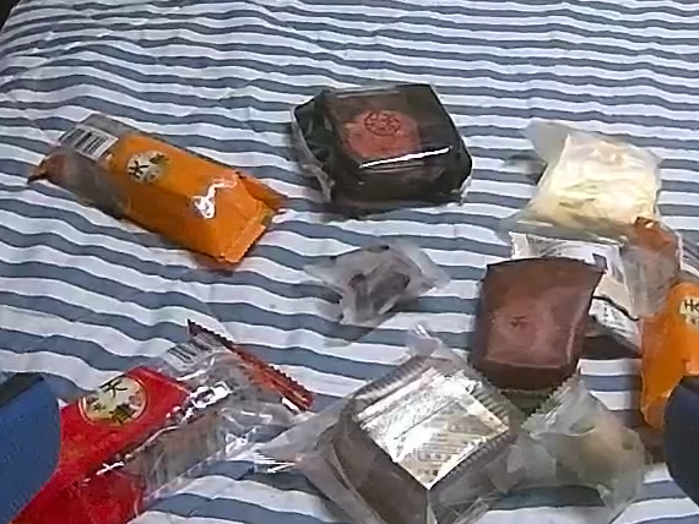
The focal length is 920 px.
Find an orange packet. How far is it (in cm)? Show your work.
Position in the image: (183, 196)
Edges: (140, 224), (176, 149)
Size in the image = √((176 - 140)² + (224 - 149)²) = 83 px
True size ≈ 4.1 cm
Distance from the camera = focal length × true size / size in the image = 920 × 4.1 / 83 = 45.4 cm
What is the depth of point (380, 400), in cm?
33.6
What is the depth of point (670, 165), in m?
0.529
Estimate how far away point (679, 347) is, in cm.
36.6
